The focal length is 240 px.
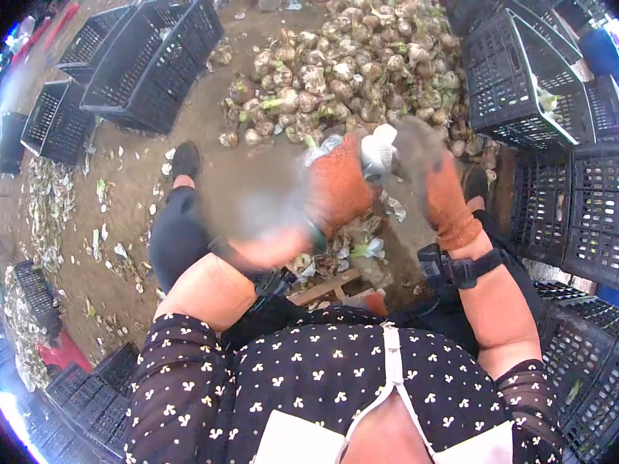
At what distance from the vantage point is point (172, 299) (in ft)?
0.668

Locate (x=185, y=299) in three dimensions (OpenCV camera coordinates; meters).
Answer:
(-0.120, 0.066, 0.202)

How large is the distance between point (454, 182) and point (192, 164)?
2.108 feet

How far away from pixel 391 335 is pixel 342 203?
0.146 metres

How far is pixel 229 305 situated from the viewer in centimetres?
22.2

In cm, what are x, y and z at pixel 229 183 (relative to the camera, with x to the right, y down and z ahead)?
(-22.7, -13.7, 63.3)

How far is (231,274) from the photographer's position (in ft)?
0.737

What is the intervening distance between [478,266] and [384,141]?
179 millimetres

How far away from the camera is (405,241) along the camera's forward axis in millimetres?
613

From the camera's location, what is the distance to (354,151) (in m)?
0.254

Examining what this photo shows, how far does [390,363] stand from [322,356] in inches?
2.42

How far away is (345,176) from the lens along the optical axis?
24.8cm

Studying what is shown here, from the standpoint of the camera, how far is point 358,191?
0.252 m

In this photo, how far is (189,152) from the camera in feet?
1.968

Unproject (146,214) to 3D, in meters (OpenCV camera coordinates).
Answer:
(-0.520, -0.055, 0.628)

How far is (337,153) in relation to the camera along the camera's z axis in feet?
0.831

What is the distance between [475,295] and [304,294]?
45.7 centimetres
